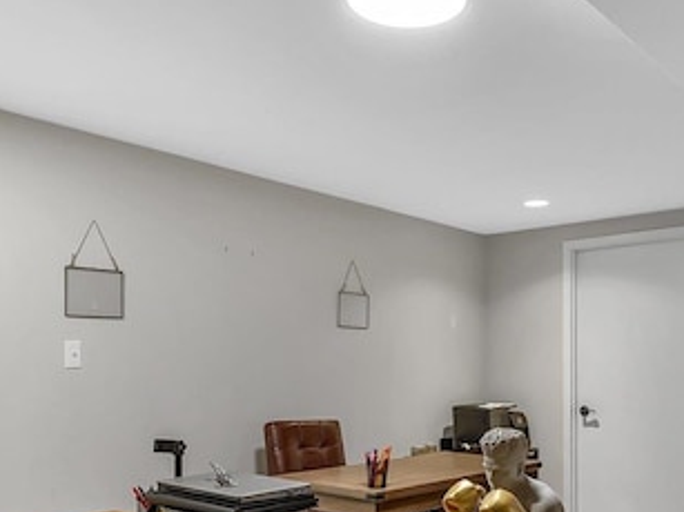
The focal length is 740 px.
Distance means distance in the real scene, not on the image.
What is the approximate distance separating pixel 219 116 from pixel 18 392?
1351 millimetres

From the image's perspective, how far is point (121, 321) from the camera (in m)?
3.43

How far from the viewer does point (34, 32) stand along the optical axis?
243 cm

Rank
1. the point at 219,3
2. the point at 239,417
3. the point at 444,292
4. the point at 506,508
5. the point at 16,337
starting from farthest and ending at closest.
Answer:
the point at 444,292
the point at 239,417
the point at 16,337
the point at 219,3
the point at 506,508

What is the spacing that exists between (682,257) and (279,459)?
2812 millimetres

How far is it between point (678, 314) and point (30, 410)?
3682 mm

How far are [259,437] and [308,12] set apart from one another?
2372 mm

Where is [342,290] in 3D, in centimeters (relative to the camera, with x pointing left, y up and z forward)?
(-1, -22, 445)

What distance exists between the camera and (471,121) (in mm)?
3017

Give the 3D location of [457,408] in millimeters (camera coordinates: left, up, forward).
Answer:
(-771, -1011, 4790)

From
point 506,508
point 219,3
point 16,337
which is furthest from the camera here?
point 16,337

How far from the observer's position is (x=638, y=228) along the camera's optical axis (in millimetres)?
4723

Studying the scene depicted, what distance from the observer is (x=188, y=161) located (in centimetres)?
381

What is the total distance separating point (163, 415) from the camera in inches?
139

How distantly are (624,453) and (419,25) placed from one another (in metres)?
3.55

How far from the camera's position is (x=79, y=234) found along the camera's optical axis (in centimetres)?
336

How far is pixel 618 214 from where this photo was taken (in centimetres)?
474

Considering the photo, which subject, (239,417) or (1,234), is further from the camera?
(239,417)

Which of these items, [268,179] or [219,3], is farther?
[268,179]

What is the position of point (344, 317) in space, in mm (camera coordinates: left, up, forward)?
(-24, -372, 4429)

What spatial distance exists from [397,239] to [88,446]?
2353 millimetres

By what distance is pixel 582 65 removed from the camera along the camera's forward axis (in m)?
2.43

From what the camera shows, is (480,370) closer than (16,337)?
No
